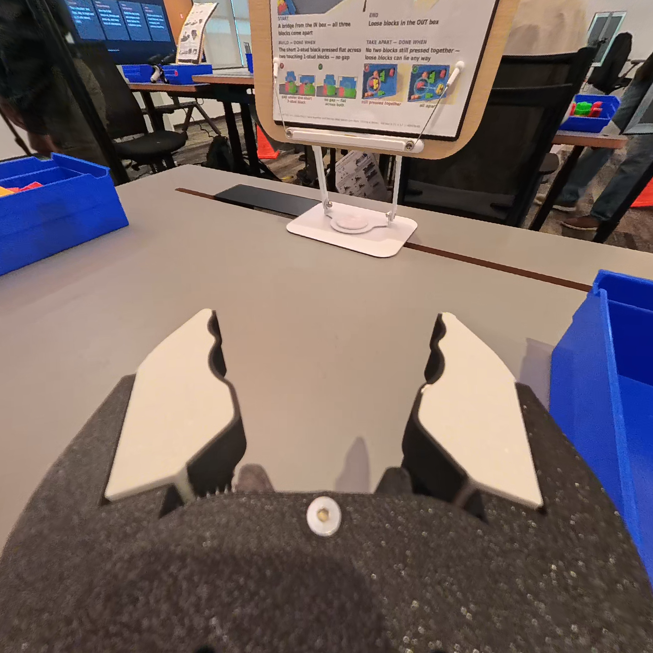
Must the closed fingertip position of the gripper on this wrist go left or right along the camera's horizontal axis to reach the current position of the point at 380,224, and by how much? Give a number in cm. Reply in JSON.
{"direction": "right", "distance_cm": 10.5}

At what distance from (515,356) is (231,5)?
24.168ft

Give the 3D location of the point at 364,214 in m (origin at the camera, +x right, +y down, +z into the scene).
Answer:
(0.080, -0.236, 0.575)

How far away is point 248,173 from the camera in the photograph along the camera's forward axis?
2591mm

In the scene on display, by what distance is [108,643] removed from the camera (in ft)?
0.12

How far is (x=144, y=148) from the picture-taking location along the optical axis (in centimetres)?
202.5

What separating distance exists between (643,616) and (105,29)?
16.610 ft

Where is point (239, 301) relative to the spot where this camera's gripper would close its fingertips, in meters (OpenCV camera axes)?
(-0.122, -0.026, 0.242)

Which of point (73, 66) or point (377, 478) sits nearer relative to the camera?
point (377, 478)

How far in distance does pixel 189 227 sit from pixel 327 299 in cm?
35.8

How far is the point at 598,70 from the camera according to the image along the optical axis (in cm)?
281.6

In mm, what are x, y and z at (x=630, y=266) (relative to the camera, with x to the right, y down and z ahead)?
(485, -97, 438)

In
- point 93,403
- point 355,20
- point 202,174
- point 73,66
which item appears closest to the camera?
point 93,403

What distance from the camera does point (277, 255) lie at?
18.62 inches

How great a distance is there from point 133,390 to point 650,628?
0.11 m

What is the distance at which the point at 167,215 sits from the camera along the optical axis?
1.938 ft

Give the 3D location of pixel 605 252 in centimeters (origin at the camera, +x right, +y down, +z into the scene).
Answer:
(47.7, -12.7, 46.9)

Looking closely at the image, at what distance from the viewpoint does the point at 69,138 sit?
1.27m

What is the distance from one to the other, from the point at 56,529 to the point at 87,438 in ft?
0.07

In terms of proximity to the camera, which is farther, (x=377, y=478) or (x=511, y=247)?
(x=511, y=247)

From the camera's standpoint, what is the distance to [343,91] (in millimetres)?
385

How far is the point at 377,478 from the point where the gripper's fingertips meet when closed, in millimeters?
161

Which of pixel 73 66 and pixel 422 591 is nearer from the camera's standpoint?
pixel 422 591

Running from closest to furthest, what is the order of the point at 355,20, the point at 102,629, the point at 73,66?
the point at 102,629, the point at 355,20, the point at 73,66

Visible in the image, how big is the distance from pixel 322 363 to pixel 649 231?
3100mm

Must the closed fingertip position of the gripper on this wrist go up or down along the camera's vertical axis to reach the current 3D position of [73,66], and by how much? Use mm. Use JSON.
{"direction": "up", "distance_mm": 899}

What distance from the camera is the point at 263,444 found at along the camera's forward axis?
0.24 meters
